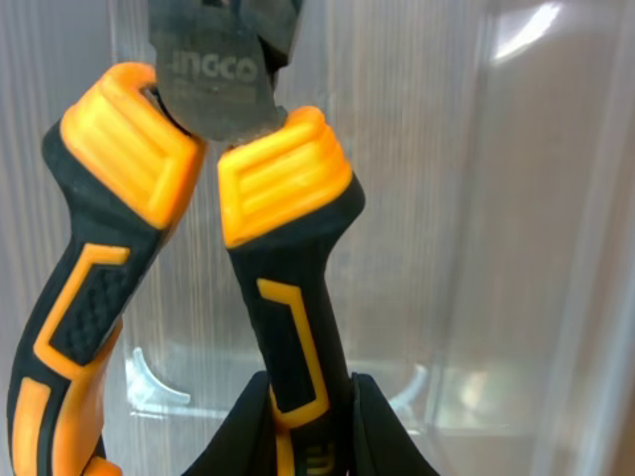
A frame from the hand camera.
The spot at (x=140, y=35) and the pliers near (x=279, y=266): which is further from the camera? Farther: the spot at (x=140, y=35)
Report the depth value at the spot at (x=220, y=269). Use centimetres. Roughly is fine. That's 20 cm.
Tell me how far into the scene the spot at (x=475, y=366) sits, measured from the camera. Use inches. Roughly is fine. 9 in from the camera.
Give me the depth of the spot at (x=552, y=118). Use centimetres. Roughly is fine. Close to 19 cm.
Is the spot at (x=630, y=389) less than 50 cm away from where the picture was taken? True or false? true
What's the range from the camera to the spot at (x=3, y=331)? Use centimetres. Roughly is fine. It's 21 cm away.
